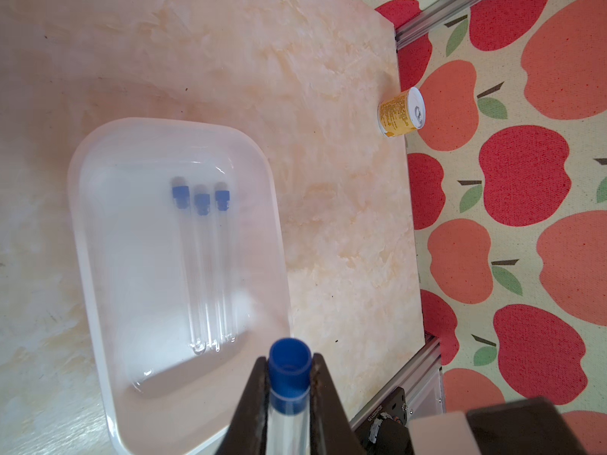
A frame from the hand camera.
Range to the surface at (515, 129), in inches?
21.5 in
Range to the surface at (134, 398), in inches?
8.6 in
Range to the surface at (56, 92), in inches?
7.5 in
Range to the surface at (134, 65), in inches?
9.0 in
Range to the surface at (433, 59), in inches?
24.9 in
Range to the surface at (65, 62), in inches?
7.6 in
